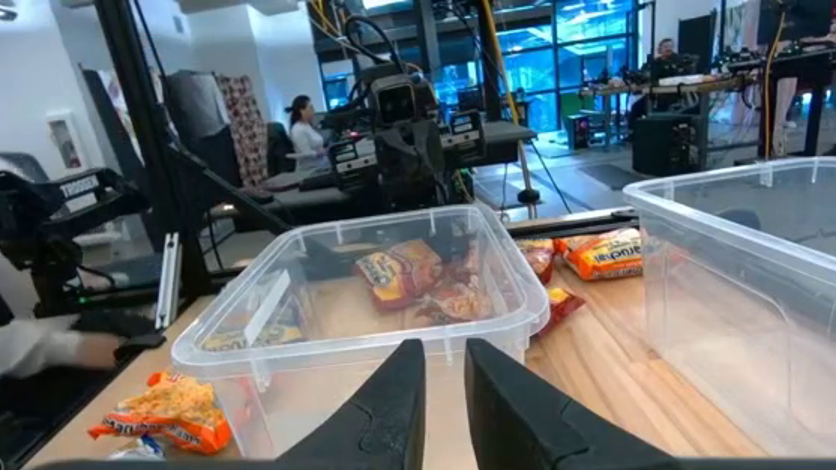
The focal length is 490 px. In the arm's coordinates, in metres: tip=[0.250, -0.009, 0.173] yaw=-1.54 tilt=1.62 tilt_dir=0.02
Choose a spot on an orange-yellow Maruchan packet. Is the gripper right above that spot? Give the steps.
Orange-yellow Maruchan packet: pixel (171, 412)
Spot straight below the gripper: below the picture
Offset right in the picture ≈ -0.219 m
Offset up in the picture ≈ 0.245 m
Picture right, in the arm's axes = (cos(yaw), sin(yaw)) = (cos(-1.54), sin(-1.54)) = (0.031, -1.000)
Picture up, in the arm's axes = (-sin(yaw), cos(yaw)) = (1.000, 0.031)
Move = offset right × picture right + offset up × picture up = -0.219 × (0.031, -1.000) + 0.245 × (1.000, 0.031) = (0.238, 0.227) m
Goal = tip + move = (0.250, -0.009) + (0.238, 0.227) = (0.488, 0.218) m
Distance to move = √(0.238² + 0.227²) = 0.329 m
Lined up (within 0.02 m)? 0.329 ≥ 0.02, so no
